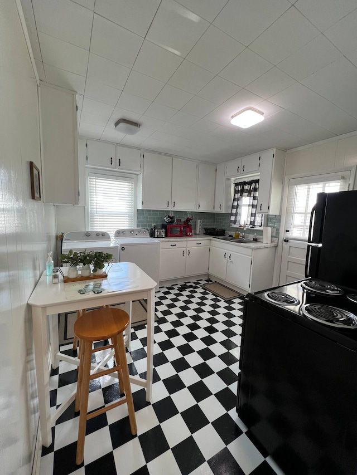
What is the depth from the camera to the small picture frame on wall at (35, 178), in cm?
131.3
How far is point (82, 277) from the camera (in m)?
1.48
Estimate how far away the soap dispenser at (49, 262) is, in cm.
147.2
